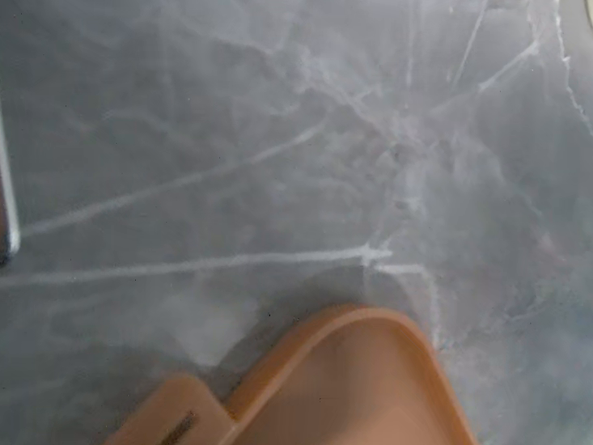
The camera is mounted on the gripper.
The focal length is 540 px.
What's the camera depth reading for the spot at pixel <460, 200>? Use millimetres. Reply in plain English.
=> It's about 133 mm away.
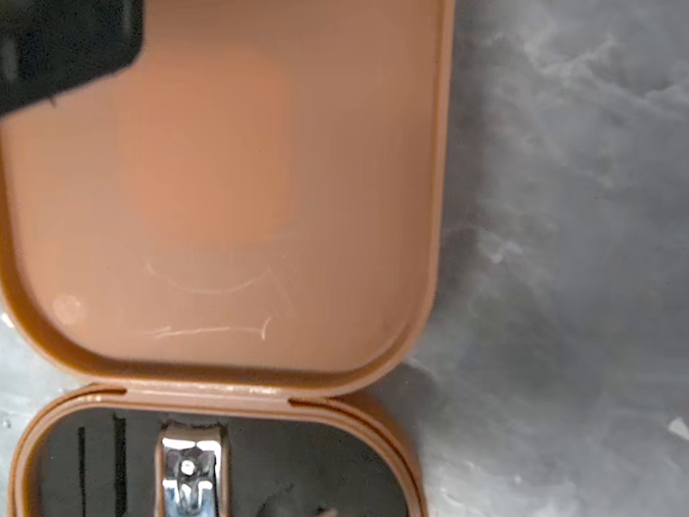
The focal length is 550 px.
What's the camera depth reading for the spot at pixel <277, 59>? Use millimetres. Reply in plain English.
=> It's about 118 mm away.
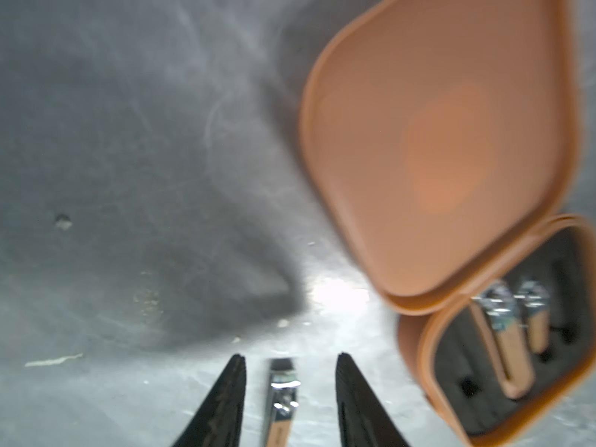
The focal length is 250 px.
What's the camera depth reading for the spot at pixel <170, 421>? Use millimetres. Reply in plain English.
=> It's about 110 mm away.
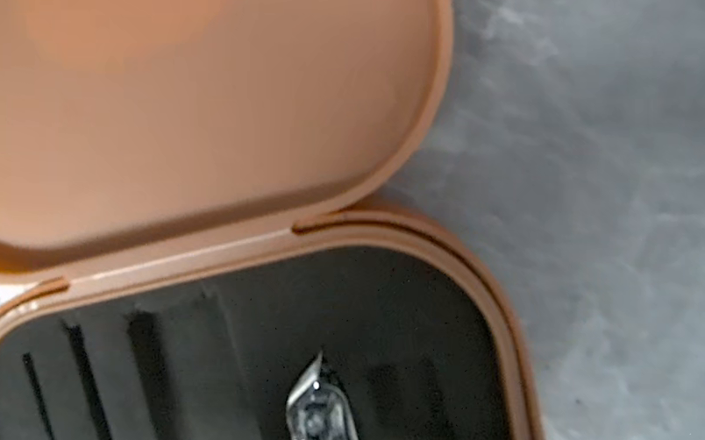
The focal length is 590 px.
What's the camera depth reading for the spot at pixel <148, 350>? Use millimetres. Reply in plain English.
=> It's about 104 mm away.
